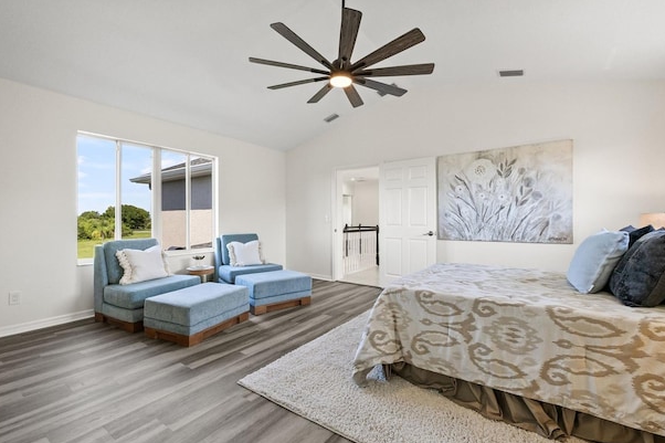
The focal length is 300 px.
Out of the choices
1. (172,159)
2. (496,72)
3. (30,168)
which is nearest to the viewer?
(30,168)

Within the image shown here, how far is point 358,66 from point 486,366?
2.31 meters

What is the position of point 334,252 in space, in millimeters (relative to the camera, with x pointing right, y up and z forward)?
(34, -615, 5891)

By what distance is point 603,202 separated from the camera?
3622mm

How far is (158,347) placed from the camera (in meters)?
2.79

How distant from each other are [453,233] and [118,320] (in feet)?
14.9

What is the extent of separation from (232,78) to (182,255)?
2736 millimetres

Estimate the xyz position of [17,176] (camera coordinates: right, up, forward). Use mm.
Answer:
(-3336, 478, 3138)

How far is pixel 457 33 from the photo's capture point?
3.07 m

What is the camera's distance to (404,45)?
2.19 metres

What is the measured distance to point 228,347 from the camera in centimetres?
280

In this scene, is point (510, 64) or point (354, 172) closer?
point (510, 64)

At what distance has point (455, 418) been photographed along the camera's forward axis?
178cm

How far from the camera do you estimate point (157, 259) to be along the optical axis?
12.5ft

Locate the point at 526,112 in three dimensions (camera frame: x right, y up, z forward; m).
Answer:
(2.64, 1.48, 4.06)

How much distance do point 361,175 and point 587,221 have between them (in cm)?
514

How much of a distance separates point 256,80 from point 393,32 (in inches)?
70.9

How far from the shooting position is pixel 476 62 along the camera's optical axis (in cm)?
367

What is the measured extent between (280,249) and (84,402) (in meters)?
4.53

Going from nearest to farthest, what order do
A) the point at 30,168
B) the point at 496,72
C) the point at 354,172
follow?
1. the point at 30,168
2. the point at 496,72
3. the point at 354,172

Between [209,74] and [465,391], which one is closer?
[465,391]

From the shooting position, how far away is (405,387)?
2.13 m

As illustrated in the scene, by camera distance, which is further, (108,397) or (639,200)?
(639,200)
